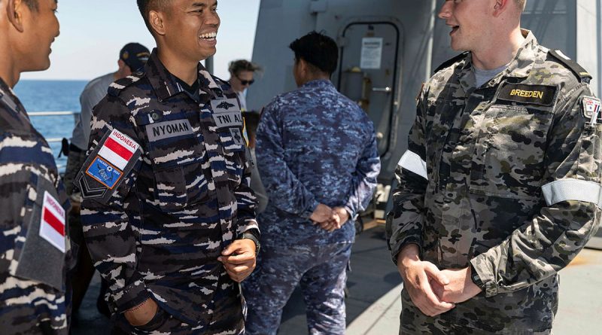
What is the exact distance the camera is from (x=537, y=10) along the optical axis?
4.70 metres

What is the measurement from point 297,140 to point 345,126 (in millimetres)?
239

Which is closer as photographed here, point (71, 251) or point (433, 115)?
point (71, 251)

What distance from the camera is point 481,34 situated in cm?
169

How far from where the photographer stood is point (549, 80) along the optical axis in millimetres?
1625

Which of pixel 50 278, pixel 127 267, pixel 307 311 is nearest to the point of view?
pixel 50 278

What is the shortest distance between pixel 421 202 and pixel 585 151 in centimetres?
55

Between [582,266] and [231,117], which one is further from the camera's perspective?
[582,266]

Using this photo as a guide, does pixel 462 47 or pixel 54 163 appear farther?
pixel 462 47

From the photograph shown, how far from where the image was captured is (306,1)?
5.92 m

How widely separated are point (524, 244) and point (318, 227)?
123cm

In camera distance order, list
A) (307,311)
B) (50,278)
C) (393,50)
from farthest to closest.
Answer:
(393,50)
(307,311)
(50,278)

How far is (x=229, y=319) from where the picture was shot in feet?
6.38

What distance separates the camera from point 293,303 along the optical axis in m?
3.77

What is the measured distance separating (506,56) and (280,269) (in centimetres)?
141

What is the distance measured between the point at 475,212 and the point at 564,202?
263mm

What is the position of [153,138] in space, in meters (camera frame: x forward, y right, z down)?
(1.74, -0.45, -0.09)

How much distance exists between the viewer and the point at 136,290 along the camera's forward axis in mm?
1707

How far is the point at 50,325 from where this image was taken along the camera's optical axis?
107 cm

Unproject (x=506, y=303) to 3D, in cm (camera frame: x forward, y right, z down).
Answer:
(168, 61, 40)

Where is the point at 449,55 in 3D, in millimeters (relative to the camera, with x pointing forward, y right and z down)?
(5223, 1360, -1026)

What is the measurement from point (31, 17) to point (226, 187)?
875mm

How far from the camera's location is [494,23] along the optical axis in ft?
5.53
